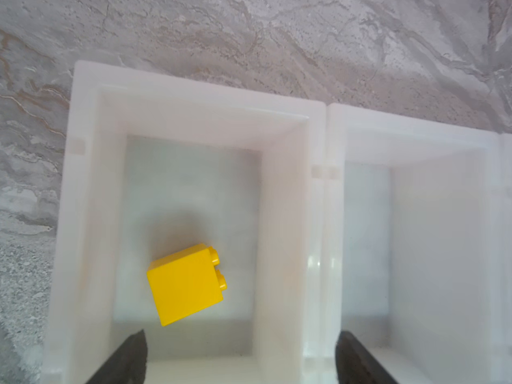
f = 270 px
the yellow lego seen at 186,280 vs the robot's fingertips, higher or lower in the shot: Higher.
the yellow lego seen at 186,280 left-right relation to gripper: Left.
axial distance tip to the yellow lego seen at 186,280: 6.4 cm.
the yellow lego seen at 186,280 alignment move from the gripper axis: 3.2 cm to the left and 3.1 cm down.
